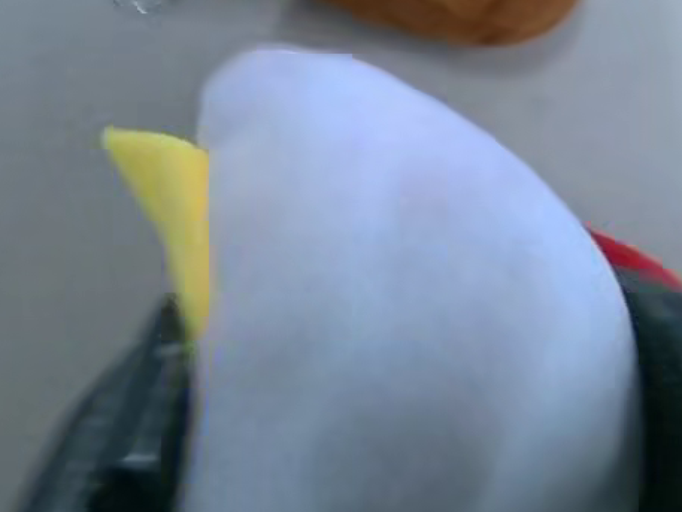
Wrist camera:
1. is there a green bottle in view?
no, no green bottle
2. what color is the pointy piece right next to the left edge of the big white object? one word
yellow
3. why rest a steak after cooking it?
so it keeps its juices
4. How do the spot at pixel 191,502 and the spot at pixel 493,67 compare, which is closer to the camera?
spot at pixel 191,502
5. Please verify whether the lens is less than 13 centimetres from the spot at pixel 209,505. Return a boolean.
True
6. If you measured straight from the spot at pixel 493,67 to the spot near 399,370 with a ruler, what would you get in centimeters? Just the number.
10.5
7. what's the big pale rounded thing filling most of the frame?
a smooth white object, possibly fabric
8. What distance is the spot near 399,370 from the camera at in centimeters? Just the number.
6.1
